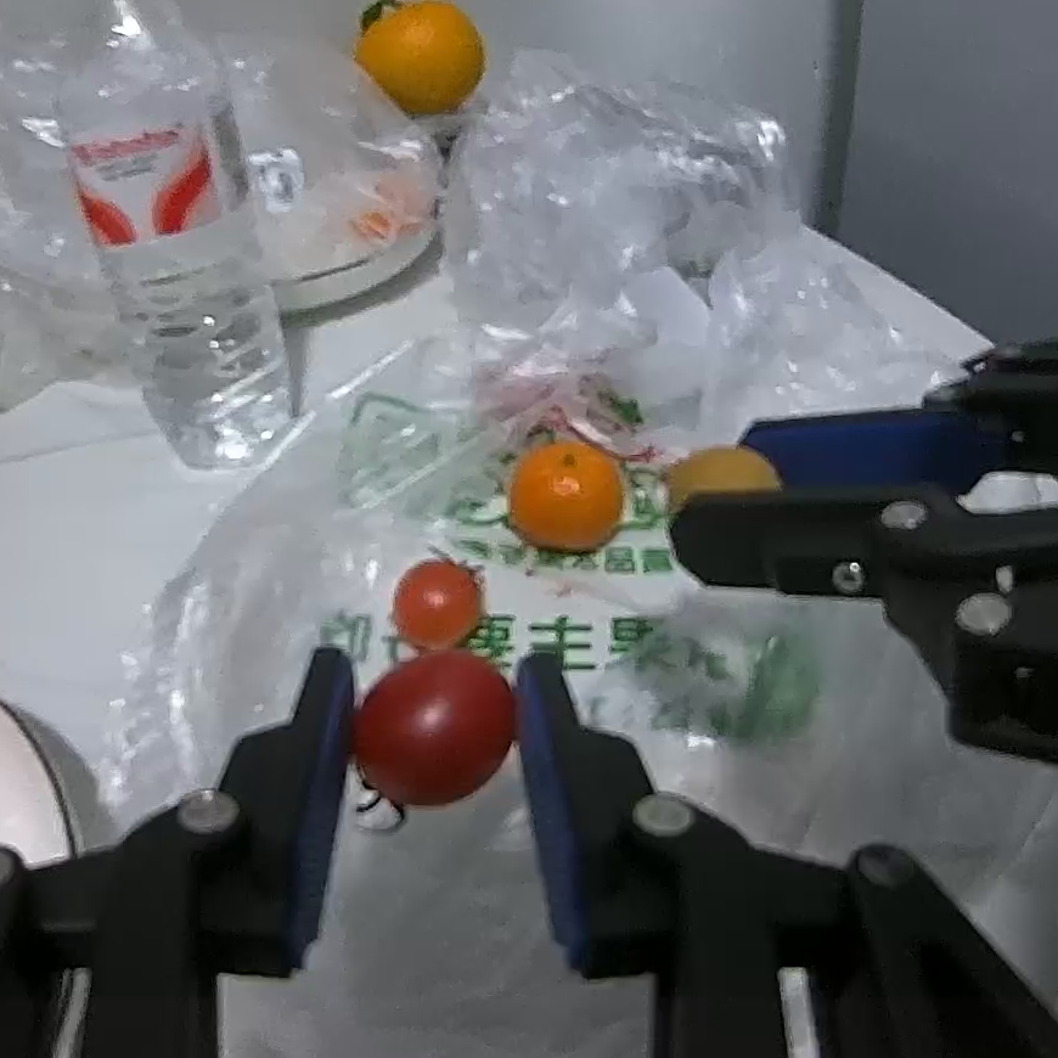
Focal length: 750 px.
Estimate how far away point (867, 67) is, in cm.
47.1
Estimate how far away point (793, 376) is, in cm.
29.4
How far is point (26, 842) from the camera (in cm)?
18.4
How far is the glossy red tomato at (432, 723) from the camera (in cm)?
12.1
